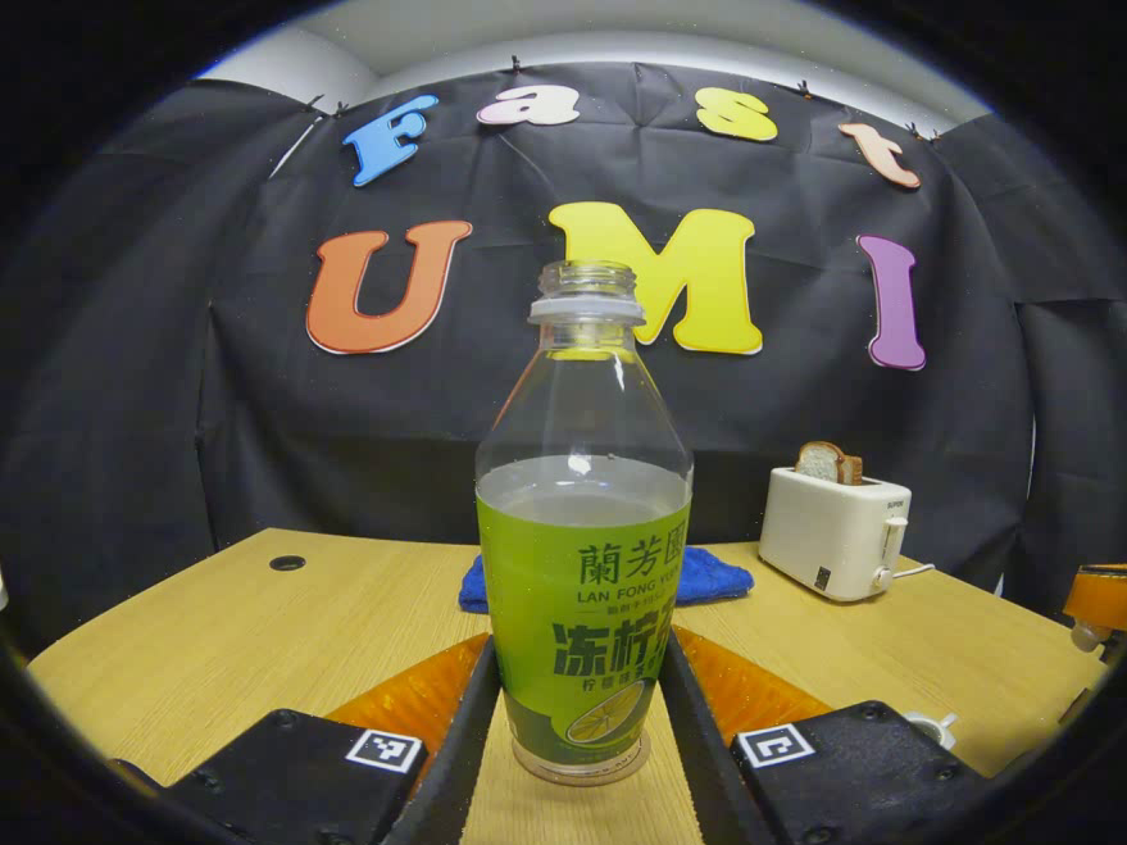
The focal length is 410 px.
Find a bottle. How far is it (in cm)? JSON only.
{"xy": [582, 457], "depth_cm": 9.4}
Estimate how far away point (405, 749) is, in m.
0.064
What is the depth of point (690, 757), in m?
0.079
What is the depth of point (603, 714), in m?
0.109
